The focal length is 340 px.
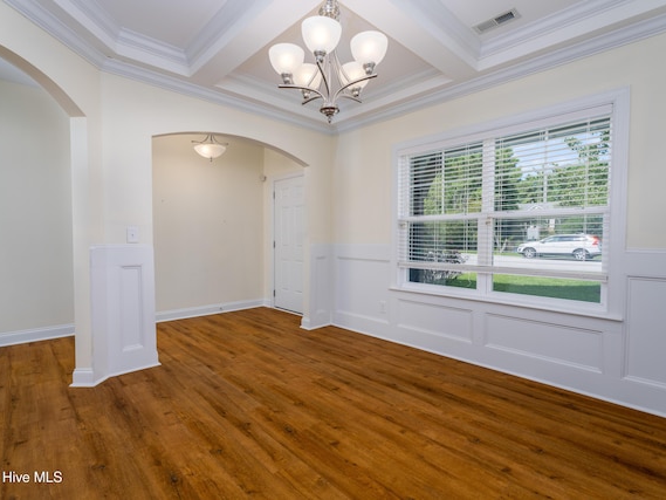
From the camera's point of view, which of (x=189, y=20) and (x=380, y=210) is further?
(x=380, y=210)

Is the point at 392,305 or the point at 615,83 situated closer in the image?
the point at 615,83

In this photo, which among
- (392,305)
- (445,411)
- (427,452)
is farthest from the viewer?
(392,305)

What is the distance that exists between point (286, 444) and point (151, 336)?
196 centimetres

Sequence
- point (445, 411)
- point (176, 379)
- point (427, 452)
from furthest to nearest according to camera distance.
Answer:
point (176, 379)
point (445, 411)
point (427, 452)

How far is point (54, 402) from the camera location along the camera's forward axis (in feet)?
8.54

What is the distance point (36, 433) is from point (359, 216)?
12.2 ft

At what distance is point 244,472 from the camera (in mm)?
1852

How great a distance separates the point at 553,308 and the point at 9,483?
12.7ft

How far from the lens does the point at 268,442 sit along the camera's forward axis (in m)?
2.12

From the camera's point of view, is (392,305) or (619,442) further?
(392,305)

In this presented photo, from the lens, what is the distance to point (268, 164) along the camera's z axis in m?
5.99

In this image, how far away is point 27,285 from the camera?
4.01m

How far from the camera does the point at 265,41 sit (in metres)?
2.66

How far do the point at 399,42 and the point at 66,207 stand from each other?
14.3 feet

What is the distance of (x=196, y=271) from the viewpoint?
17.4 ft

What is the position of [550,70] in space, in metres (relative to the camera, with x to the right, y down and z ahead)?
(1.89, -1.56, 2.95)

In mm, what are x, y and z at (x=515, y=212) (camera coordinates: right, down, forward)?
(1709, -351, 3178)

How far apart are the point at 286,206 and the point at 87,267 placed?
3.28m

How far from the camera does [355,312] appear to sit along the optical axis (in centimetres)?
465

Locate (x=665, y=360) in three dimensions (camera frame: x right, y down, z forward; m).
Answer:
(2.40, 0.80, 2.46)

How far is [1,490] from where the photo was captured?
171 centimetres

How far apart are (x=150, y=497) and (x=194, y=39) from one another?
3.34 m
